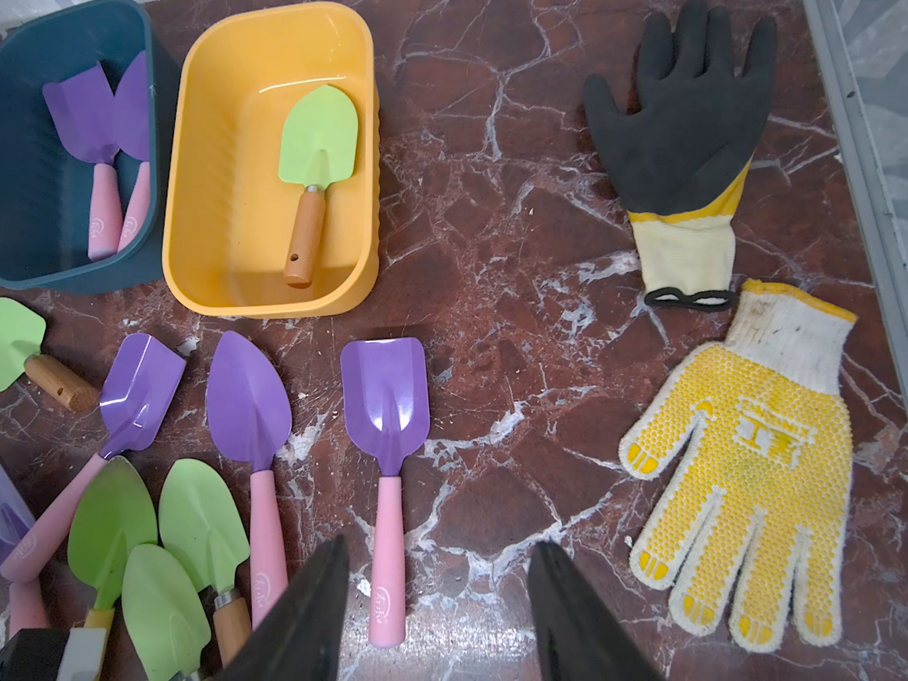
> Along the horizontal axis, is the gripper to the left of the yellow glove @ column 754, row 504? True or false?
True.
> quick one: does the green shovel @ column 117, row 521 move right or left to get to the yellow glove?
Right.
